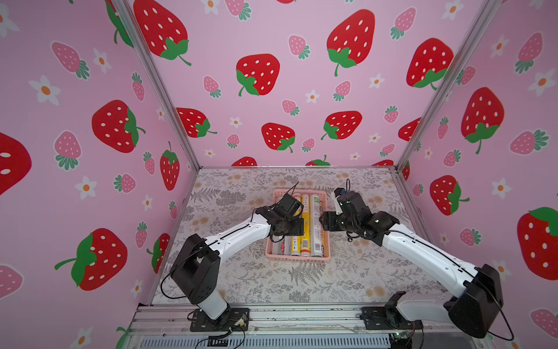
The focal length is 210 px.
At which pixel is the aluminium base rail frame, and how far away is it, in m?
(340, 326), 0.742 m
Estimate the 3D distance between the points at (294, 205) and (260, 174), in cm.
56.4
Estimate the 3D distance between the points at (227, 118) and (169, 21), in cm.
39.8
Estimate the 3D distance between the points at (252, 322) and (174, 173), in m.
0.758
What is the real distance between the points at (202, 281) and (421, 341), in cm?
75.9
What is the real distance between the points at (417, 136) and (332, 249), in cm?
72.3
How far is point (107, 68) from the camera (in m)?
0.654
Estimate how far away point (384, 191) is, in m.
1.133
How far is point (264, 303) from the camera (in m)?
0.795
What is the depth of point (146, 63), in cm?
80.5
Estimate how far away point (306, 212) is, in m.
0.963
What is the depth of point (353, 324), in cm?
74.4
